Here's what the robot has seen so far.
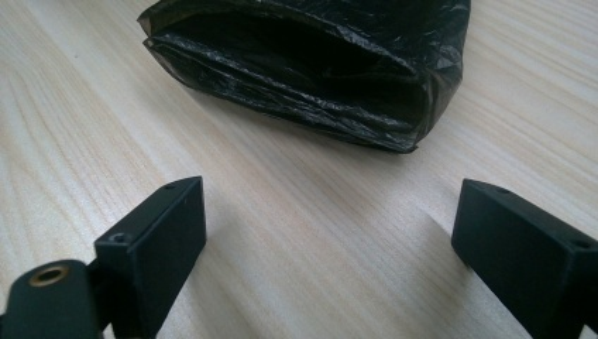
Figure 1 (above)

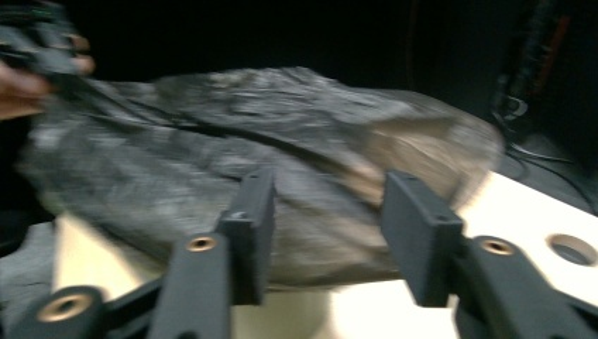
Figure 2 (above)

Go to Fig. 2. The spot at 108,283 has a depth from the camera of 13 inches.
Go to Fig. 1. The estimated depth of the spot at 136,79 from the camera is 5 inches.
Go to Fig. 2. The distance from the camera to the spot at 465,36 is 57 inches.
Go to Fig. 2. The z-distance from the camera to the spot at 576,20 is 62 inches.
